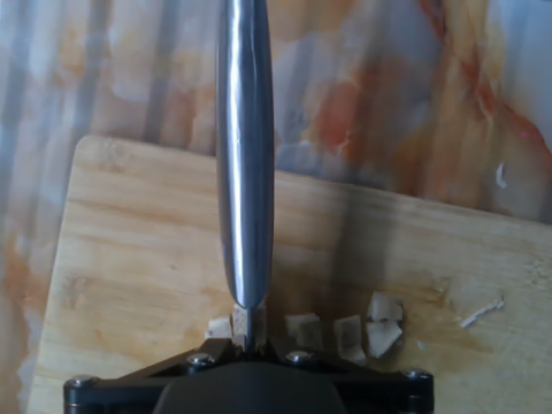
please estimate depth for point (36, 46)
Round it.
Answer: 29 cm
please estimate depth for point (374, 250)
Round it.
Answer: 29 cm
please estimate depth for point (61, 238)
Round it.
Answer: 28 cm
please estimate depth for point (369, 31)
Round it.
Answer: 30 cm
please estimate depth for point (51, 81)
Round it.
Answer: 29 cm
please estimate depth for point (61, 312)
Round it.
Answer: 29 cm
